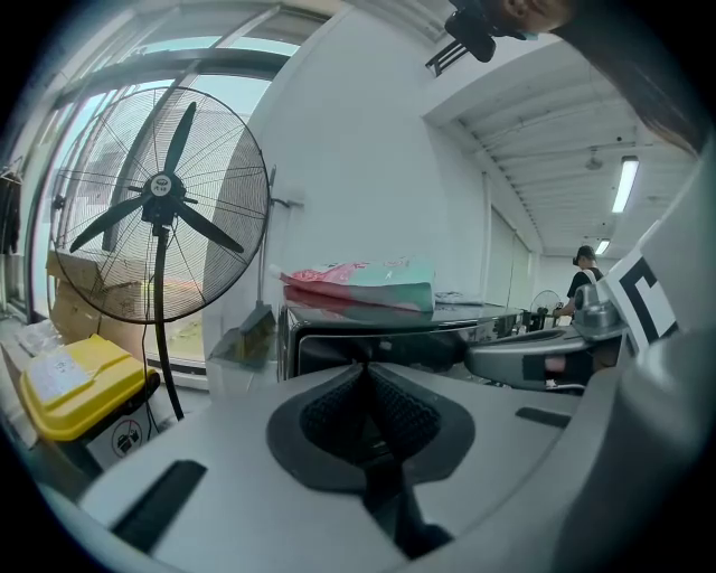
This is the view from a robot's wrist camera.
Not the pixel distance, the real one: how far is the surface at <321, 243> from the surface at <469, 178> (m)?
1.71 m
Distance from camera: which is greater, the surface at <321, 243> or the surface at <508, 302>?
The surface at <508, 302>
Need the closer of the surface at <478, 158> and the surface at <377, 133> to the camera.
The surface at <377, 133>
